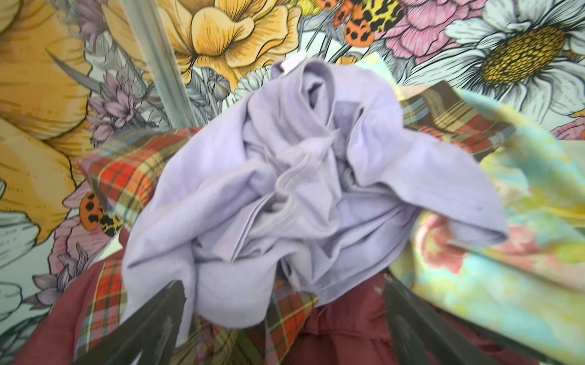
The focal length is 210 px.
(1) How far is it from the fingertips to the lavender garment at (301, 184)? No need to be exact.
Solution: About 6 cm from the lavender garment at (301, 184).
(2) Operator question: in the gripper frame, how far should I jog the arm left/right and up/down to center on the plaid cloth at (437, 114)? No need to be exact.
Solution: You'd move 20 cm right and 4 cm up.
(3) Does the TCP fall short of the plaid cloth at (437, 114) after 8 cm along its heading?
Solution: yes
